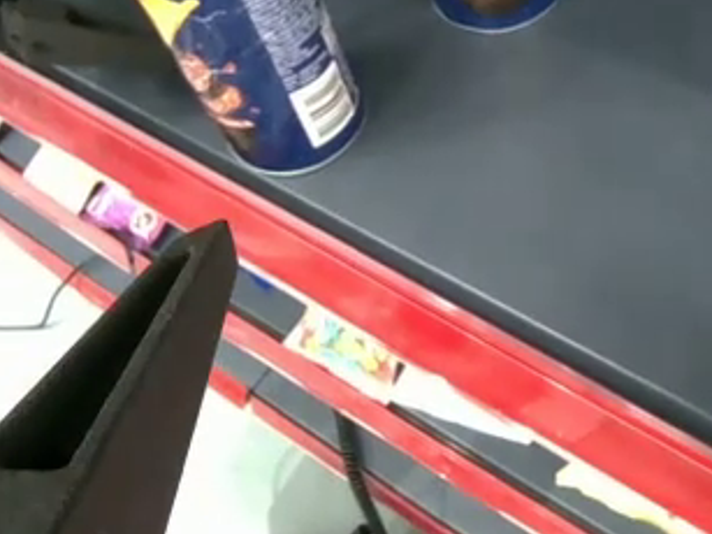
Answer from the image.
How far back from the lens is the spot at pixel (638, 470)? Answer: Roughly 25.3 centimeters.
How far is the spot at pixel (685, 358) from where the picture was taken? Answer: Roughly 24.0 centimeters.
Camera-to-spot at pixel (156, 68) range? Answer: Roughly 37.7 centimeters.
